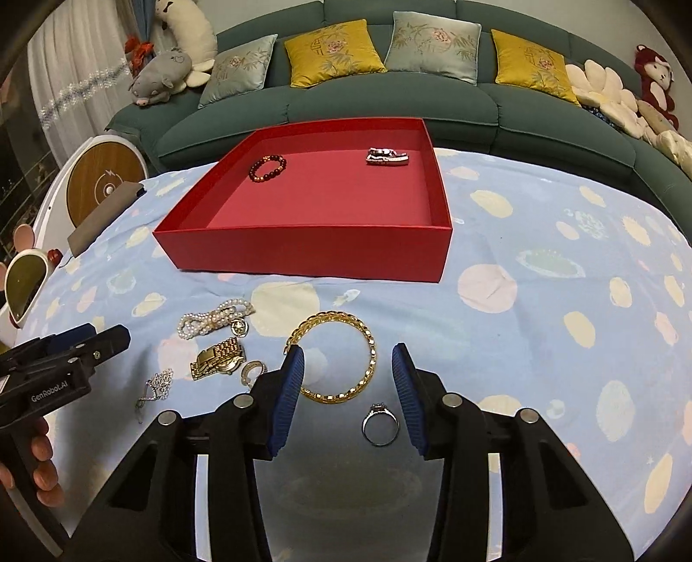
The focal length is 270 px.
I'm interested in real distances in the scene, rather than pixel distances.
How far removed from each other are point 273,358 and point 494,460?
5.72 inches

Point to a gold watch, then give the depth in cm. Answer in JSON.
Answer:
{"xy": [219, 359], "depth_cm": 15.5}

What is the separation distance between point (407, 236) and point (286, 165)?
0.827ft

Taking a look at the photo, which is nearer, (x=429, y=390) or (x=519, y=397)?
(x=429, y=390)

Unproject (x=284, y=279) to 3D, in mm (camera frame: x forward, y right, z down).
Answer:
(198, -47, -1)

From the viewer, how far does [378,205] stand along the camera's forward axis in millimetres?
247

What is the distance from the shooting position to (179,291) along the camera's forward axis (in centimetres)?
20.8

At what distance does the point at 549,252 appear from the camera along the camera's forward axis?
18.6 cm

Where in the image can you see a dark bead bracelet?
[267,167]

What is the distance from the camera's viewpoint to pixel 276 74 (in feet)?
3.296

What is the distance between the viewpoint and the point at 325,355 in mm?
157

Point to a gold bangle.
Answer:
(333, 357)

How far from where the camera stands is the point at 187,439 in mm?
62

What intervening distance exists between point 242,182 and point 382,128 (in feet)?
0.652

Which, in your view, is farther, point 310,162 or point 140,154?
point 140,154

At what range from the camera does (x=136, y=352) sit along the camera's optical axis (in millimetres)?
170

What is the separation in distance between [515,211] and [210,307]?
11.65 inches

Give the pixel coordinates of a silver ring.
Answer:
(381,423)

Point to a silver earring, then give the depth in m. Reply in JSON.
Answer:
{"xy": [156, 387], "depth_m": 0.149}

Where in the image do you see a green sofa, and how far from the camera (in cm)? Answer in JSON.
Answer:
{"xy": [389, 108], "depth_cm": 68.9}

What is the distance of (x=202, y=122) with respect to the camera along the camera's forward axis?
839mm

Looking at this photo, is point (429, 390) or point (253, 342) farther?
point (253, 342)

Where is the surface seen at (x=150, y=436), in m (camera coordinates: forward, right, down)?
(0.054, -0.059, 0.047)
